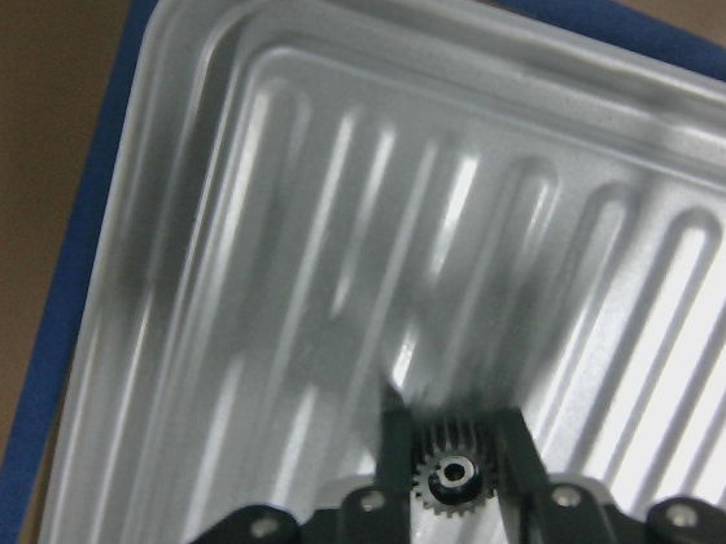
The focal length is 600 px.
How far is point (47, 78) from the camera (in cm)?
14.2
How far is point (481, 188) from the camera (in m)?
0.142
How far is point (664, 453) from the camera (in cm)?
15.4
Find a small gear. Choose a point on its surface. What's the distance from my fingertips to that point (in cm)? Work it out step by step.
Where the fingertips would meet: pixel (451, 450), depth ≈ 16.0 cm
Small gear: pixel (454, 478), depth ≈ 15.0 cm
Ahead = object depth - fingertip depth = 15.0 - 16.0 = -1.0 cm
Right of the fingertips ≈ 0.0 cm
Down from the fingertips ≈ 0.3 cm
Distance = sqrt(ahead^2 + right^2 + down^2) = sqrt((-1.0)^2 + 0.0^2 + 0.3^2) = 1.0 cm
